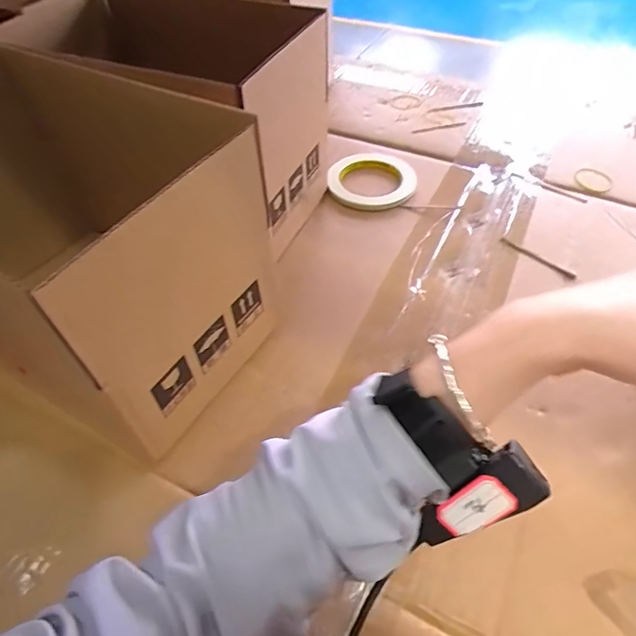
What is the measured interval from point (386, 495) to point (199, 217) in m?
0.189

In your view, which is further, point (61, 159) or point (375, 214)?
point (375, 214)

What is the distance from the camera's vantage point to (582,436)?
0.373 m

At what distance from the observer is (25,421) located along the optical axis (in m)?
0.399

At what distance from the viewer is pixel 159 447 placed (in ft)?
1.174

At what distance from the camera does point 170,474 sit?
372 millimetres

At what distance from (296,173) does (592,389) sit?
342 mm

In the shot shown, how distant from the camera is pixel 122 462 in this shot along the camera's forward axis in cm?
37.0

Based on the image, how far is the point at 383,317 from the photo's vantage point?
46.4cm

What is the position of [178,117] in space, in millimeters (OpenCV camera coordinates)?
(-105, -151, 357)

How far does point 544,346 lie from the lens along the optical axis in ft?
0.715

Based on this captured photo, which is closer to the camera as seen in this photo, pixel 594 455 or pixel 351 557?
pixel 351 557

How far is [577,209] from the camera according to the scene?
57.2 centimetres

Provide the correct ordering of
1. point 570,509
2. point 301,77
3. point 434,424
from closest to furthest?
point 434,424, point 570,509, point 301,77

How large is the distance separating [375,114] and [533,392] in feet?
1.656

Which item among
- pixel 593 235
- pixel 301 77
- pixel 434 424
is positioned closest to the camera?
pixel 434 424

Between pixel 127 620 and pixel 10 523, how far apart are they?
204 millimetres

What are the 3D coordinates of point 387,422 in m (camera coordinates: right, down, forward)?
(0.034, 0.051, 0.230)

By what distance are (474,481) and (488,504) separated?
0.013 meters

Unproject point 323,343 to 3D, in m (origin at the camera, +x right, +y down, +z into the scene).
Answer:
(0.005, 0.023, 0.441)

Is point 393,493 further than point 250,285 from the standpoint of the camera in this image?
No

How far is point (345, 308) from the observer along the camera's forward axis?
0.463m

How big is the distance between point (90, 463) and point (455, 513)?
0.931 feet
